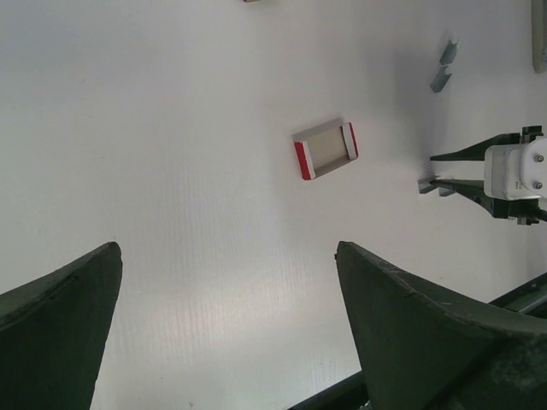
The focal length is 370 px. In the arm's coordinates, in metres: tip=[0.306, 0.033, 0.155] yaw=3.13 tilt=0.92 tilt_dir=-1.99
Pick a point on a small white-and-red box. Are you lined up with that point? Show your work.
Small white-and-red box: at (325, 144)
Where the gripper would land if it went straight down: (141, 221)
Error right in the picture ≈ 0.180 m
Error up in the picture ≈ 0.066 m
Picture right, in the arm's axes = (cos(yaw), sin(yaw)) = (cos(3.13), sin(3.13)) = (-1.000, 0.012)
Picture up, in the arm's axes = (-sin(yaw), cos(yaw)) = (-0.012, -1.000)
Move = error right · picture right + error up · picture up = 0.180 · (-1.000, 0.012) + 0.066 · (-0.012, -1.000) = (-0.181, -0.064) m
Target = tip + move = (0.306, 0.033) + (-0.181, -0.064) = (0.125, -0.031) m
Distance to move = √((-0.181)² + (-0.064)²) = 0.192 m
Lined up (within 0.02 m)? 0.192 ≥ 0.02, so no
